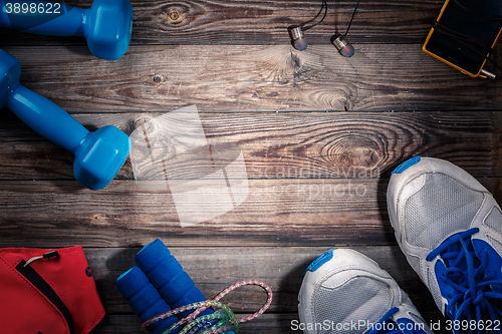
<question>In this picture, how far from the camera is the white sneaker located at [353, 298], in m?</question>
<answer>Approximately 0.382 m</answer>
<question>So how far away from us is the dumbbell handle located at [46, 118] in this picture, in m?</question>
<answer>Approximately 0.331 m</answer>
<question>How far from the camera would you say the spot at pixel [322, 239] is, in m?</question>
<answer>Approximately 0.393 m</answer>
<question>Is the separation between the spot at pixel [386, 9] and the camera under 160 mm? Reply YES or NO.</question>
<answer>NO</answer>
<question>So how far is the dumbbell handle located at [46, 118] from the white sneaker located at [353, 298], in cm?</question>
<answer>Approximately 37.5 cm</answer>
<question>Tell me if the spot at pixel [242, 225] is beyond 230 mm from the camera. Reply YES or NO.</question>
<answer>YES</answer>
